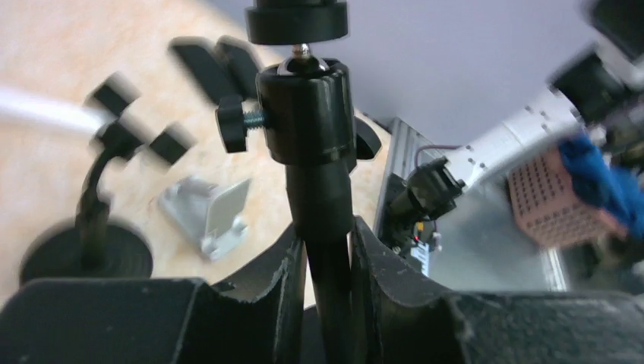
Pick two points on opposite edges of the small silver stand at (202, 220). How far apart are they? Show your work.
True size ≈ 8.6 cm
Endpoints: (201, 252), (204, 181)
Apparent size = sqrt((204 - 201)^2 + (252 - 181)^2) = 71 px
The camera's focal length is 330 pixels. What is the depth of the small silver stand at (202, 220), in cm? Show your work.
Distance from the camera = focal length * true size / apparent size = 330 * 8.6 / 71 = 40.0 cm
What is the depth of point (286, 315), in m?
0.079
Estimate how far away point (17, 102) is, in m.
0.375
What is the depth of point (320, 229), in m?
0.113
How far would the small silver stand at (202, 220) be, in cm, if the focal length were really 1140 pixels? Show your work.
Distance from the camera = focal length * true size / apparent size = 1140 * 8.6 / 71 = 138.1 cm
